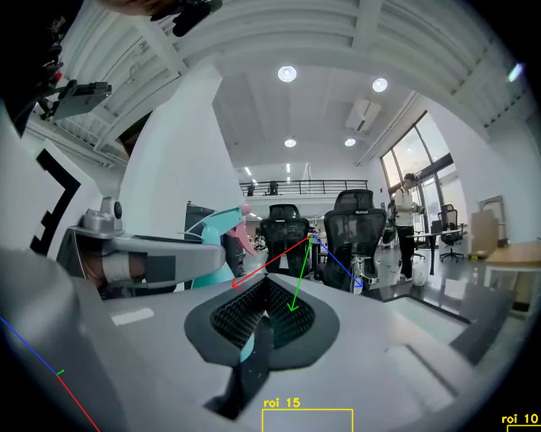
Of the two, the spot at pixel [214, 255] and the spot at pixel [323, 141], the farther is the spot at pixel [323, 141].
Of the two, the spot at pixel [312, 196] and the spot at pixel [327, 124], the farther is the spot at pixel [312, 196].
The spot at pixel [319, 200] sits 5.73 m from the camera.
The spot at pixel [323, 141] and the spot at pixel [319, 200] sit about 2.87 m from each other.
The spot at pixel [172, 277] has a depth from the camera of 0.08 m.
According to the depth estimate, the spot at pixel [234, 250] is 1.67 m from the camera.
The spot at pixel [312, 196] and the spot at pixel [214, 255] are 6.07 m apart.
